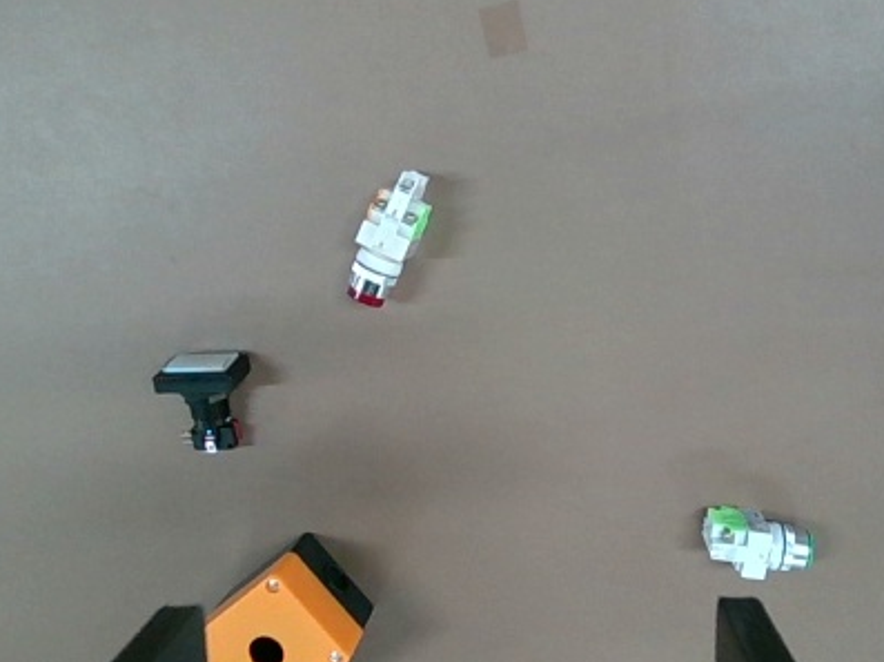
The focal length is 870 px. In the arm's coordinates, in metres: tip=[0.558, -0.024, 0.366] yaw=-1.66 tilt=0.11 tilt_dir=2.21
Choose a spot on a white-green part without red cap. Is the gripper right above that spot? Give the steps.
White-green part without red cap: at (744, 540)
Spot straight below the gripper: (556, 296)
Gap right in the image ≈ 0.111 m
Gap up in the image ≈ -0.142 m
Image right, in the arm's axes = (cos(yaw), sin(yaw)) = (cos(-1.66), sin(-1.66)) = (-0.089, -0.996)
Image up, in the arm's axes = (-sin(yaw), cos(yaw)) = (0.996, -0.089)
Move = gap right × image right + gap up × image up = 0.111 × (-0.089, -0.996) + (-0.142) × (0.996, -0.089) = (-0.151, -0.098) m
New position = tip + move = (0.558, -0.024) + (-0.151, -0.098) = (0.407, -0.122) m
Length of the move = √((-0.151)² + (-0.098)²) = 0.180 m
Lined up (within 0.02 m)? 0.180 ≥ 0.02, so no
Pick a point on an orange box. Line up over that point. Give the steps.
Orange box: at (288, 629)
Spot straight below the gripper: (556, 296)
Gap right in the image ≈ -0.160 m
Gap up in the image ≈ -0.190 m
Image right, in the arm's axes = (cos(yaw), sin(yaw)) = (cos(-1.66), sin(-1.66)) = (-0.089, -0.996)
Image up, in the arm's axes = (-sin(yaw), cos(yaw)) = (0.996, -0.089)
Move = gap right × image right + gap up × image up = -0.160 × (-0.089, -0.996) + (-0.190) × (0.996, -0.089) = (-0.175, 0.176) m
New position = tip + move = (0.558, -0.024) + (-0.175, 0.176) = (0.383, 0.152) m
Length of the move = √((-0.175)² + 0.176²) = 0.248 m
Lined up before moving (within 0.02 m)? 0.248 ≥ 0.02, so no
